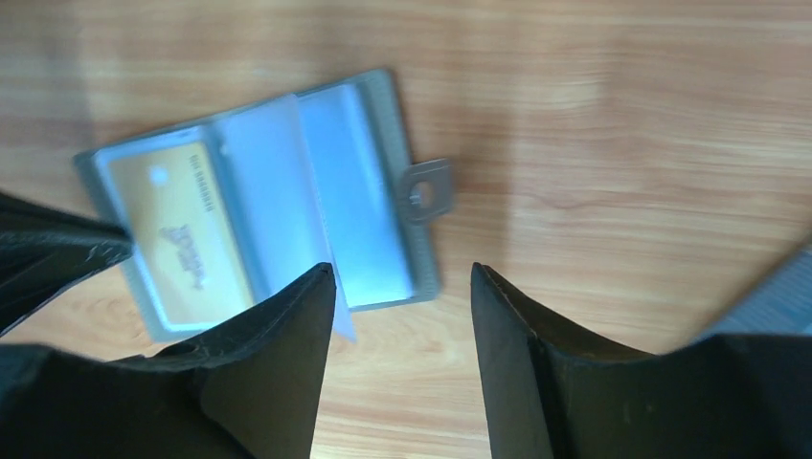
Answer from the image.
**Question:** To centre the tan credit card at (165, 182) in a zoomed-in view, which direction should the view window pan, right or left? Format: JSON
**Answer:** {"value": "left"}

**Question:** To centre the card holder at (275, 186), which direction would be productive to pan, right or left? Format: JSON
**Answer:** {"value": "left"}

